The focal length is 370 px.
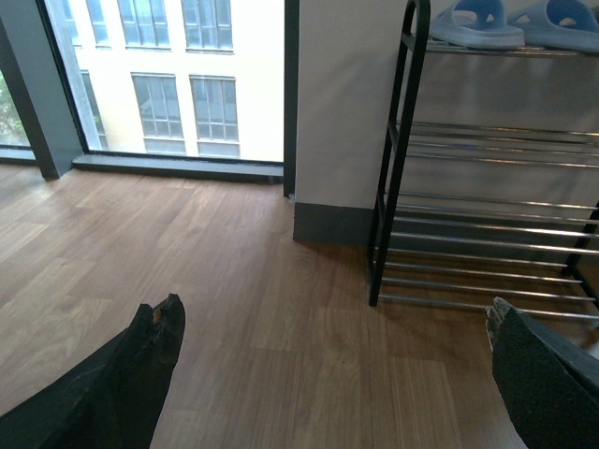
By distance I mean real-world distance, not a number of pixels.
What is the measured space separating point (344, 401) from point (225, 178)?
3.133 ft

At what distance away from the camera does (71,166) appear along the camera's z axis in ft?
4.668

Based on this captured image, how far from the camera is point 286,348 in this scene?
0.711 m

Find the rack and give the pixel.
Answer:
[393,160]

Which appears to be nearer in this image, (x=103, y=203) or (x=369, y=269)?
(x=369, y=269)

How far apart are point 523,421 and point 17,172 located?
5.565ft

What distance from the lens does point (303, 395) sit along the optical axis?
63.4 centimetres

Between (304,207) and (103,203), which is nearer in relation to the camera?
(304,207)

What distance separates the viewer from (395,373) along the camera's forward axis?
0.672 m

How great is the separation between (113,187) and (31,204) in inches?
9.60

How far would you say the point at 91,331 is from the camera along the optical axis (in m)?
0.749

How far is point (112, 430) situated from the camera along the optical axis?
0.225ft

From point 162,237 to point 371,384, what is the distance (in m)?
0.678

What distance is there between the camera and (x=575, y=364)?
7.2cm

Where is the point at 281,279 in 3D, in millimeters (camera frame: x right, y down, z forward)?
(-42, 116, 880)

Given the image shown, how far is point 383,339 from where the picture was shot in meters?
0.732

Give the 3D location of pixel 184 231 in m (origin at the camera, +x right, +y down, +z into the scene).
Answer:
(-0.322, 0.005, 1.053)
